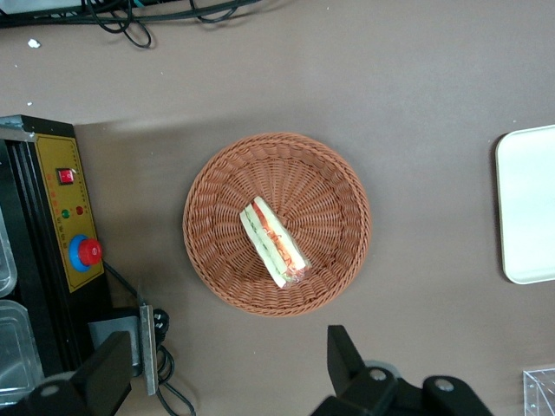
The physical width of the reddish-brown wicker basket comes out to 11.5 in.
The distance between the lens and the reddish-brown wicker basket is 21.8 in.
